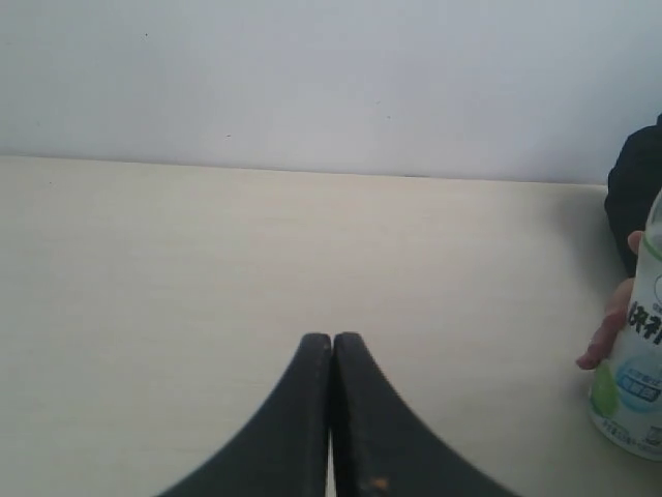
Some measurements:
> Can you tell me which is farther away, the surface at 235,295 or the surface at 579,62?
A) the surface at 579,62
B) the surface at 235,295
A
> depth of the surface at 560,96 relative to the surface at 365,414, how much more
A) 354 mm
B) 575 mm
C) 932 mm
B
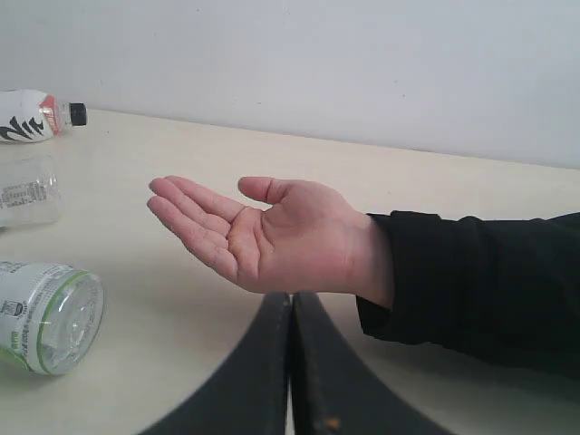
> depth of the surface at 471,178 relative to the surface at 291,248, how much more
A) 335 mm
B) 182 mm
A
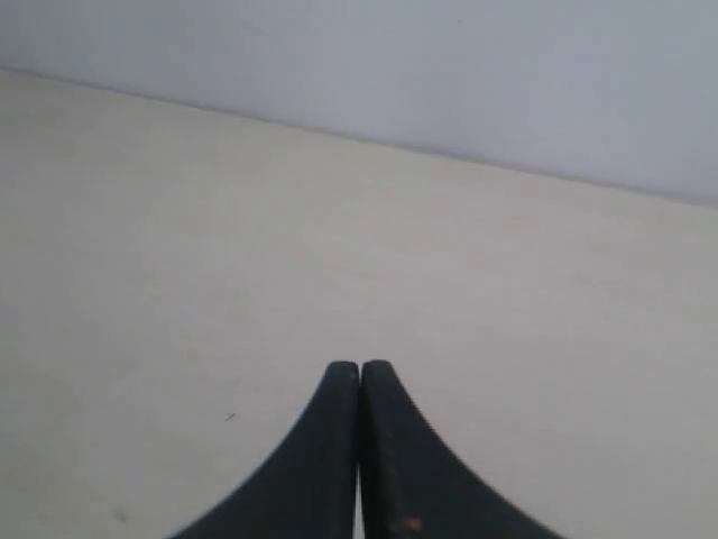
> depth of the surface at 407,127 relative to the surface at 515,364, how much more
A) 109 mm
B) 57 mm
C) 30 mm
D) 210 mm
D
